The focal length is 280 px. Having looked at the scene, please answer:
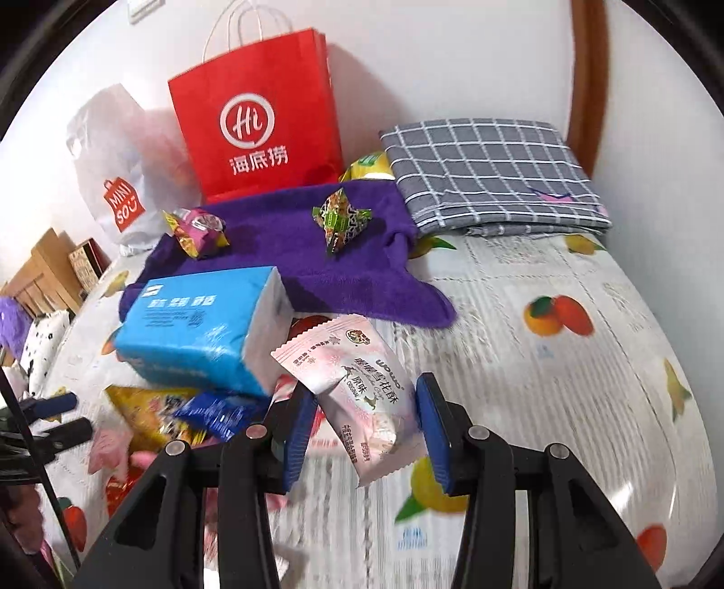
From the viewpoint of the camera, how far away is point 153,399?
0.144 meters

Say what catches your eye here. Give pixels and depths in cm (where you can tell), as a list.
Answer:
- fruit-print tablecloth (566, 363): 18.4 cm
- folded grey checked cloth (489, 172): 34.2 cm
- pale pink snack packet (358, 390): 10.3 cm
- purple towel (317, 258): 29.9 cm
- green packet (342, 220): 28.0 cm
- white MINISO bag (118, 181)

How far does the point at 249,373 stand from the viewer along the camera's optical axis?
169 millimetres

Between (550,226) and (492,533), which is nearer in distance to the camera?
(492,533)

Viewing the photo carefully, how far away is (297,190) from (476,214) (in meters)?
0.247

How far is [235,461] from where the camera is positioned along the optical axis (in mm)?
61

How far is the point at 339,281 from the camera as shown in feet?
0.734

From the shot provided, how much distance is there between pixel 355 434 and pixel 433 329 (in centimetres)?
14.1

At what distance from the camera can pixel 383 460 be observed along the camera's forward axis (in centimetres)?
9.5

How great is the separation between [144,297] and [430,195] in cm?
32.5

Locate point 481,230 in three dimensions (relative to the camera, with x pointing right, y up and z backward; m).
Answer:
(0.133, 0.091, -0.300)

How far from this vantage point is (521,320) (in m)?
0.219

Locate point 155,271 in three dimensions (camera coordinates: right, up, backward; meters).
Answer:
(-0.281, 0.050, -0.292)

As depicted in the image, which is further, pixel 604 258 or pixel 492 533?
pixel 604 258

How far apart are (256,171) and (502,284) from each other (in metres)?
0.360

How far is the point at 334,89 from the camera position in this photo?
35.0cm

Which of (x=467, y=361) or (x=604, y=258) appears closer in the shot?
(x=467, y=361)

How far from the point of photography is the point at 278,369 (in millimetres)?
207
